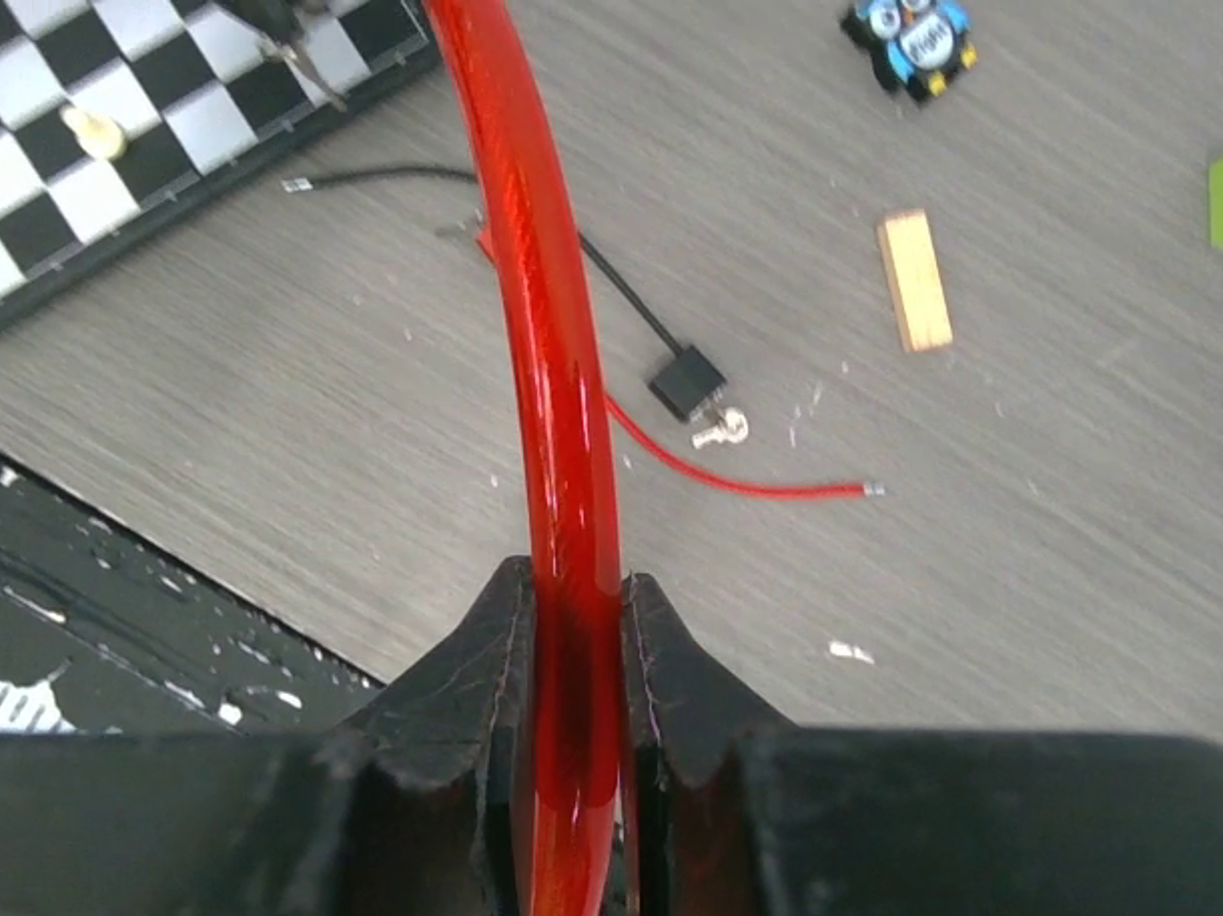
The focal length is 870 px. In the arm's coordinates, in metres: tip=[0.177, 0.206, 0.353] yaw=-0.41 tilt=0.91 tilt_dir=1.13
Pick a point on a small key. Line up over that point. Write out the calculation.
Small key: pixel (728, 431)
Where the gripper would land: (582, 582)
Gap right in the image ≈ 0.088 m
Gap up in the image ≈ 0.057 m
Image right, in the arm's axes = (cos(yaw), sin(yaw)) = (cos(-0.41), sin(-0.41)) = (0.917, -0.399)
Image up, in the arm's axes = (-sin(yaw), cos(yaw)) = (0.399, 0.917)
Move = gap right × image right + gap up × image up = 0.088 × (0.917, -0.399) + 0.057 × (0.399, 0.917) = (0.103, 0.017) m
Goal = tip + move = (0.177, 0.206) + (0.103, 0.017) = (0.280, 0.223) m
Length of the move = √(0.103² + 0.017²) = 0.104 m
Lined up before moving (within 0.02 m)? 0.104 ≥ 0.02, so no
